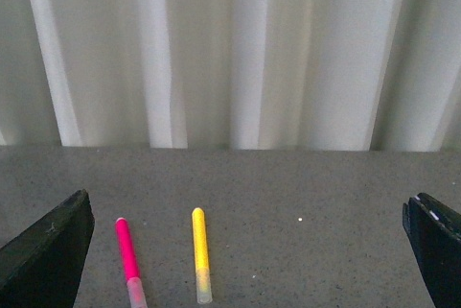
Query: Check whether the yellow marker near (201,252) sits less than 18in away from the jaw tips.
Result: Yes
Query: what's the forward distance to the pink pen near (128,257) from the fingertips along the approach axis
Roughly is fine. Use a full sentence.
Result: The fingertips would draw even with the pink pen near (128,257) after a forward move of 22cm.
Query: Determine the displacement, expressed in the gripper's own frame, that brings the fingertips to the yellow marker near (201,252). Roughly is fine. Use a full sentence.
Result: Using the gripper's own axes, the move from the fingertips to the yellow marker near (201,252) is 2cm to the left, 28cm down and 22cm forward.
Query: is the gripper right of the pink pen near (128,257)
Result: Yes
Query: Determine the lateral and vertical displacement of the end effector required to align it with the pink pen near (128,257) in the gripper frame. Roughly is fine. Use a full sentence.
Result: The in-plane displacement from the gripper axis to the pink pen near (128,257) amounts to 10cm to the left and 28cm down.
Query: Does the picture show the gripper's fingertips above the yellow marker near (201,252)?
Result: Yes.
